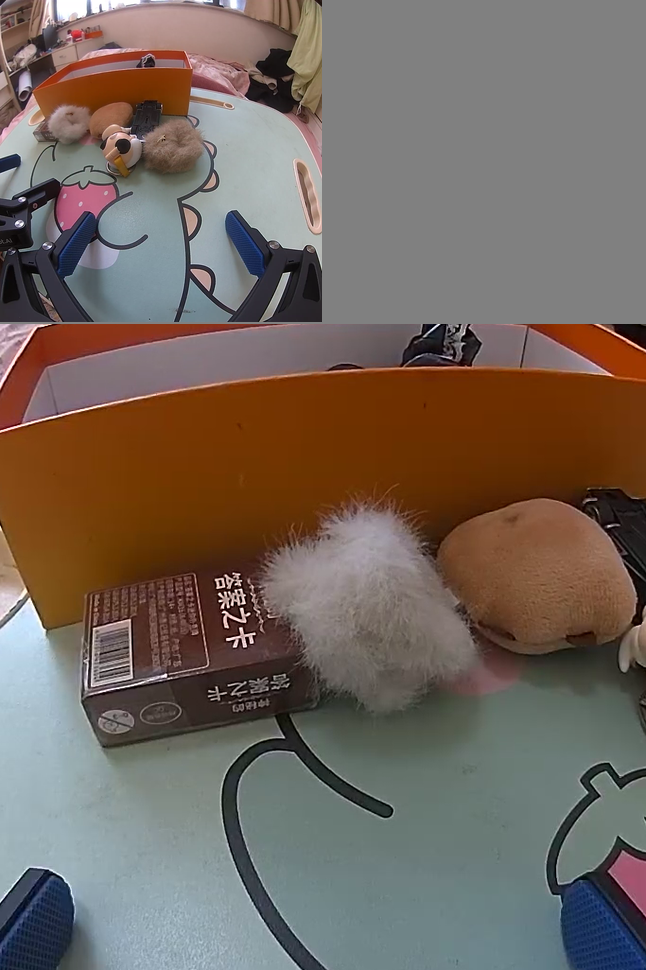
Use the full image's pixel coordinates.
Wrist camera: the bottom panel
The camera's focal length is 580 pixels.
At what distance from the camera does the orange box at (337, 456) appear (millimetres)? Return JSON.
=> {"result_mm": 152}
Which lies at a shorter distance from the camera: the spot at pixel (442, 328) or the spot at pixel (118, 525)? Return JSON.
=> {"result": "spot at pixel (118, 525)"}
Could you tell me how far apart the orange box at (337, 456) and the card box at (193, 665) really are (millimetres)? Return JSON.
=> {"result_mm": 69}
